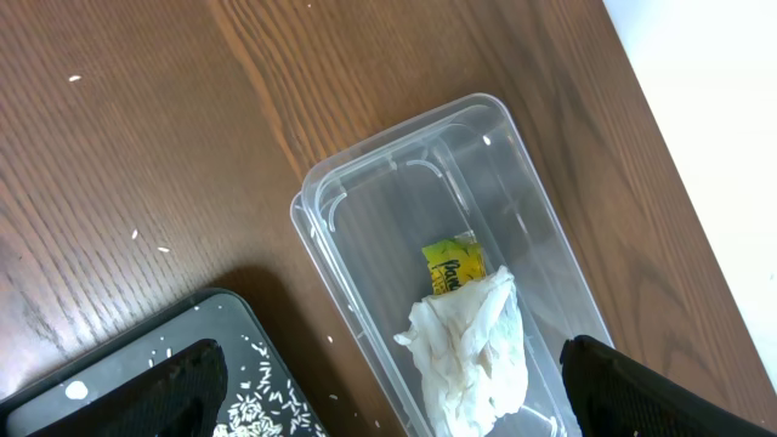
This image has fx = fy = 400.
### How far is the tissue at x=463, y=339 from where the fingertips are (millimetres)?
Around 217 mm, I'd say.

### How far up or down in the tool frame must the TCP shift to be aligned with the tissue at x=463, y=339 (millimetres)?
It's 140 mm down.

